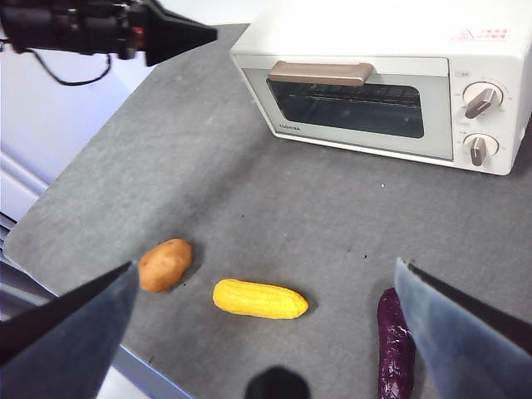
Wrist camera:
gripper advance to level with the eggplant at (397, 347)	19 centimeters
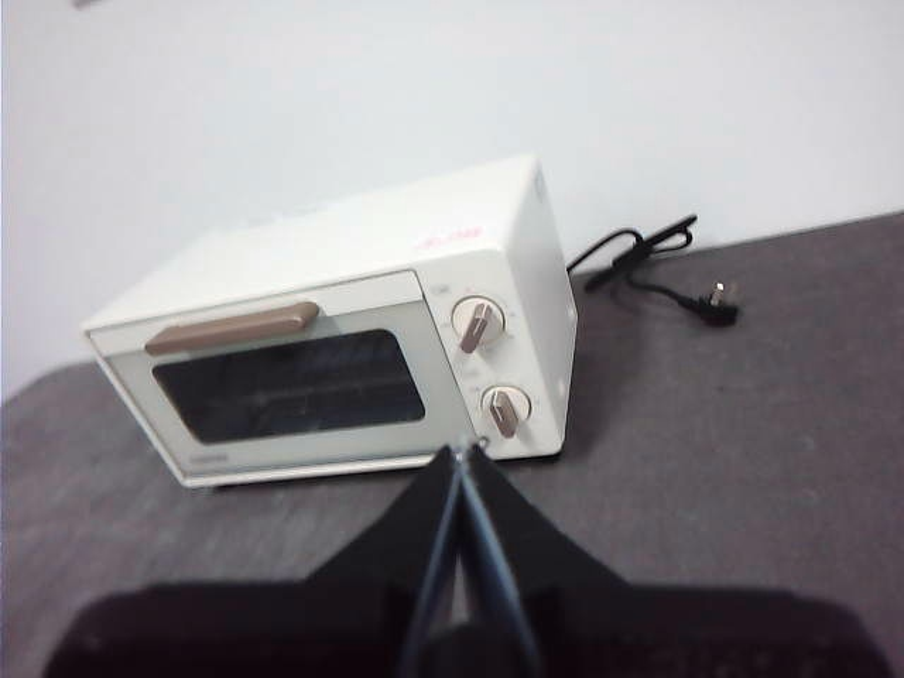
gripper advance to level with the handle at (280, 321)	30 centimeters
